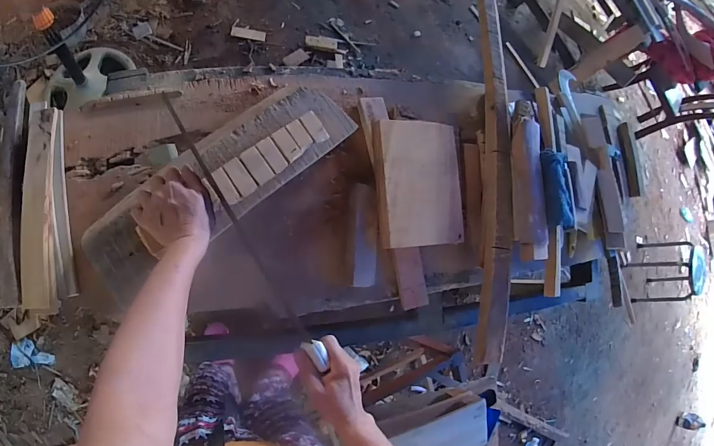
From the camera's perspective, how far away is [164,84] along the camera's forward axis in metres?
0.590

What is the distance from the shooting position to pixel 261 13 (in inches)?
53.86

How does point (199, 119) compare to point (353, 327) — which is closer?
point (199, 119)

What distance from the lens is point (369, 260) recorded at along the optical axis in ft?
2.085

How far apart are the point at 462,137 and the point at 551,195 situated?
0.214 metres

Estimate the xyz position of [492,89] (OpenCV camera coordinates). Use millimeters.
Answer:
(279, -271, 726)

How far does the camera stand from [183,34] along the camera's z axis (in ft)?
4.039

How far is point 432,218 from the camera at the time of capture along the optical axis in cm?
64.6

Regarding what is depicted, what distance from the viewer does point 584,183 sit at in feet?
2.487

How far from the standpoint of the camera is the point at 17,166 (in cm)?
44.6

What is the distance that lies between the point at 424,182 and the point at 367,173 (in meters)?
0.102

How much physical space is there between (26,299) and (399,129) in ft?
2.210

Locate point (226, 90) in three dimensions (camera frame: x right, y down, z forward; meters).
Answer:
(-0.220, -0.234, 0.620)

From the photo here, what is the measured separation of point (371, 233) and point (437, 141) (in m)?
0.200

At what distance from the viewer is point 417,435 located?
774 millimetres

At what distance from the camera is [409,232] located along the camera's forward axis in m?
0.630

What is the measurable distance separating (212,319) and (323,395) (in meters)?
0.827

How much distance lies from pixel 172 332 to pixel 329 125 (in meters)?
0.382

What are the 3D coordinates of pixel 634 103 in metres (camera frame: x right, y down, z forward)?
(2.058, -0.896, 2.217)
